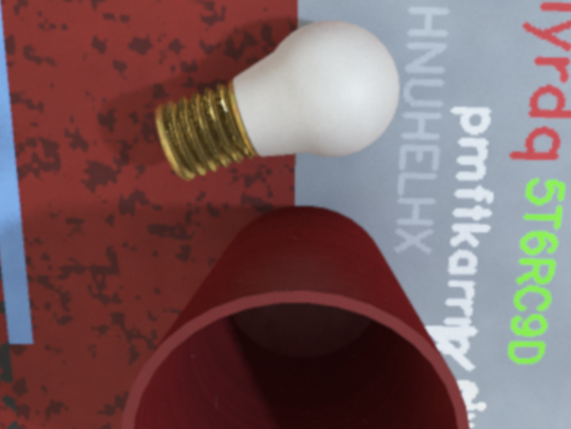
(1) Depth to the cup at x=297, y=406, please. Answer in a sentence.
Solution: The range from the camera to the cup at x=297, y=406 is 27.3 cm.
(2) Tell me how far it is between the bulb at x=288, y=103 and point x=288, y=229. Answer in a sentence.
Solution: Measured point to point, the bulb at x=288, y=103 and point x=288, y=229 are 4.1 cm apart.
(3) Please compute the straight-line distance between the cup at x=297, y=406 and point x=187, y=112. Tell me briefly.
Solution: From the cup at x=297, y=406 to point x=187, y=112 it is 10.7 cm.
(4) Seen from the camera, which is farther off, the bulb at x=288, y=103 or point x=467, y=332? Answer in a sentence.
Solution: Between point x=467, y=332 and the bulb at x=288, y=103, the one that lies farther from the camera is point x=467, y=332.
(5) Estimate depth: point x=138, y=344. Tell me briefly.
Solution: The picture puts point x=138, y=344 at a depth of 30.0 cm.
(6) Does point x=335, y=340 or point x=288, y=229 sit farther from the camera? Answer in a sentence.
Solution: Of the two, point x=335, y=340 and point x=288, y=229, the farther is point x=335, y=340.
